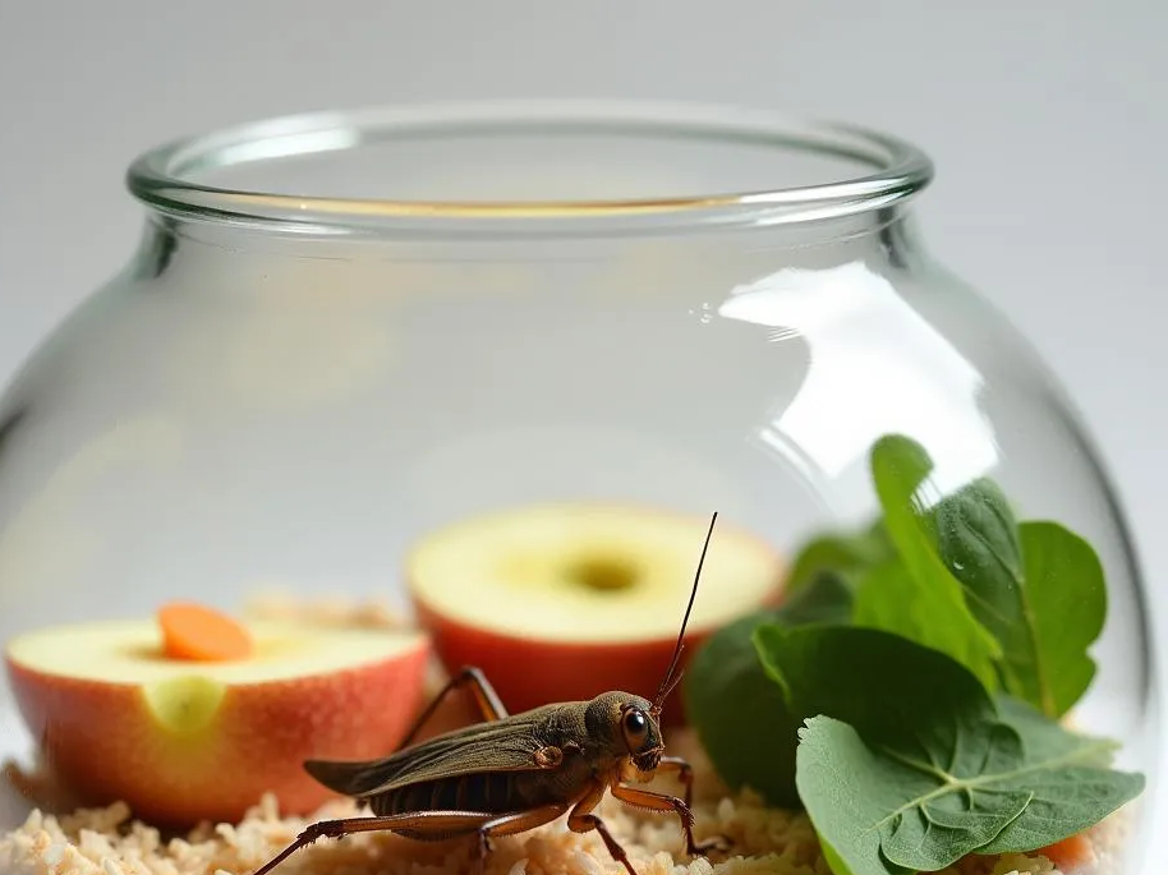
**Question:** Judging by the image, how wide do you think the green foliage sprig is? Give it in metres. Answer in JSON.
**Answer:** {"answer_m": 0.066}

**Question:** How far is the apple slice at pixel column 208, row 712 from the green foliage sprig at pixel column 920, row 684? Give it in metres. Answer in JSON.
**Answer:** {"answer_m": 0.114}

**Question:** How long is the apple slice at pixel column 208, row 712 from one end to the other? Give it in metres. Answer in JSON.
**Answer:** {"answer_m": 0.063}

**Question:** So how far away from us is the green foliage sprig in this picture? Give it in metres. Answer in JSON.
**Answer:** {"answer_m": 0.471}

